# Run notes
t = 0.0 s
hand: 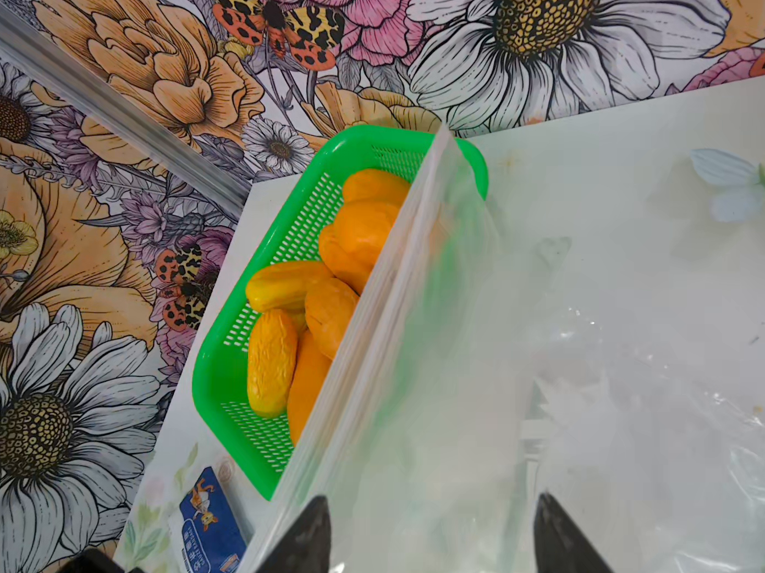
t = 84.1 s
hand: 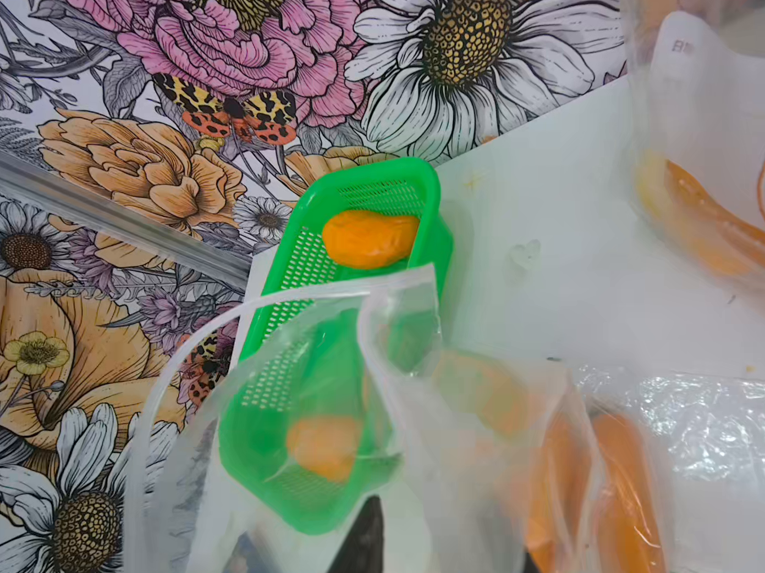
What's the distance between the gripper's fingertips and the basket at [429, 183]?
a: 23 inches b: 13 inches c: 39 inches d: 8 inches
b
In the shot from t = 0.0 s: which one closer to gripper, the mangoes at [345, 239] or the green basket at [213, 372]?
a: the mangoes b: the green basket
a
